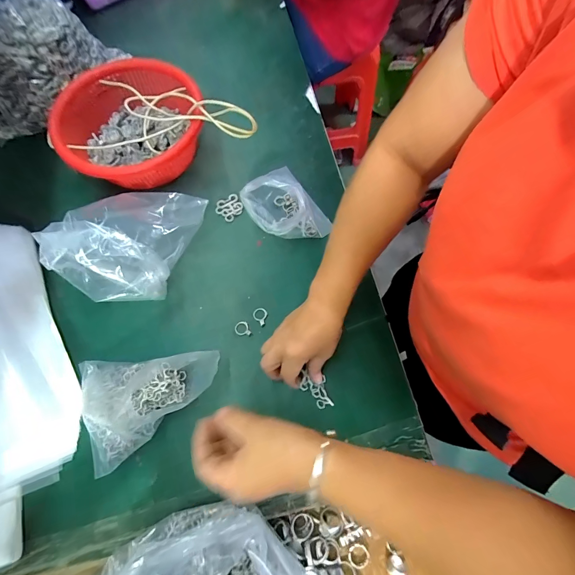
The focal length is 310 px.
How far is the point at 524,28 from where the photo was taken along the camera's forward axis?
178mm

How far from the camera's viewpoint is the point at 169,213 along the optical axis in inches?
18.16

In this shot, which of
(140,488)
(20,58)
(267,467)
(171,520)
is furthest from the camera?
(20,58)

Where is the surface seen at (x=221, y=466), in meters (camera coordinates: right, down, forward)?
(-0.056, 0.151, 0.262)

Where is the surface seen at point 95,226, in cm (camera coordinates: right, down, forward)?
(-22.6, -7.2, 36.8)

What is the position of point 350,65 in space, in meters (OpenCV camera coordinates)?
(0.191, -0.672, 0.941)

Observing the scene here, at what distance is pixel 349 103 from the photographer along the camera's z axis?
1361mm

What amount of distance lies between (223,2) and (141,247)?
0.60 metres

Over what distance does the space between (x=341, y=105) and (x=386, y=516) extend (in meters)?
1.50

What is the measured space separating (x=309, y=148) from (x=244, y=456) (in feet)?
1.65

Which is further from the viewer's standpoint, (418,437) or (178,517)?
(418,437)

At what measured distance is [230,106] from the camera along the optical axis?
41.3 cm

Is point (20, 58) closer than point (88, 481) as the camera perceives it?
No

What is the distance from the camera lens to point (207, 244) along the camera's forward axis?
0.50 metres

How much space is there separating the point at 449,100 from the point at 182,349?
0.40 meters

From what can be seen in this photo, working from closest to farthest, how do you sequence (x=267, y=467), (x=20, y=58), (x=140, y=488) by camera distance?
(x=267, y=467) < (x=140, y=488) < (x=20, y=58)

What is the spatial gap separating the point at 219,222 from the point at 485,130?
386 millimetres

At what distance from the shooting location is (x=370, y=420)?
410 millimetres

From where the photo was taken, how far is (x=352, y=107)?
1.38 meters

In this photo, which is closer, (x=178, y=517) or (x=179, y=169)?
(x=178, y=517)

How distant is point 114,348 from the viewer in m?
0.44

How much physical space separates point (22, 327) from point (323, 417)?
1.397 feet

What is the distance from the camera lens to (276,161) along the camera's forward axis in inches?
21.48
